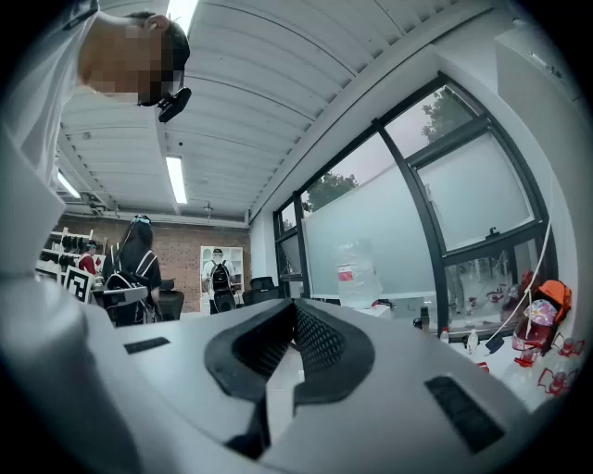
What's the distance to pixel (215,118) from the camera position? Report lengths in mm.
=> 1284 millimetres
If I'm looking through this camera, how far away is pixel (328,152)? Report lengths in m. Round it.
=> 1.73 metres
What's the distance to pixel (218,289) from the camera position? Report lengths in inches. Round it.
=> 84 inches
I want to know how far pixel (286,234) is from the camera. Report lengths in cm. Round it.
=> 272 centimetres
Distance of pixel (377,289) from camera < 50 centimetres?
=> no
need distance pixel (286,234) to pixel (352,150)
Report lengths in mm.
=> 1828 millimetres
